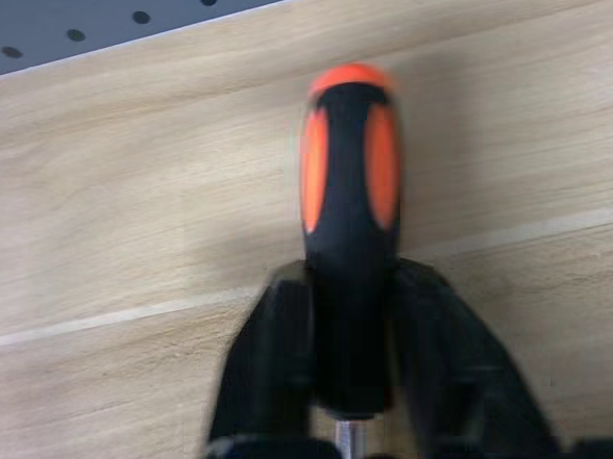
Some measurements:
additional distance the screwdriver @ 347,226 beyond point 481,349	2 cm
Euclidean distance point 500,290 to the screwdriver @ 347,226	5 cm
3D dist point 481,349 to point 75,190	13 cm
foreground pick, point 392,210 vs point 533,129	point 392,210
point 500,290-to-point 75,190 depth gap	3 cm
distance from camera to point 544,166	11 cm
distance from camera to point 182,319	12 cm
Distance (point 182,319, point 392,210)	7 cm
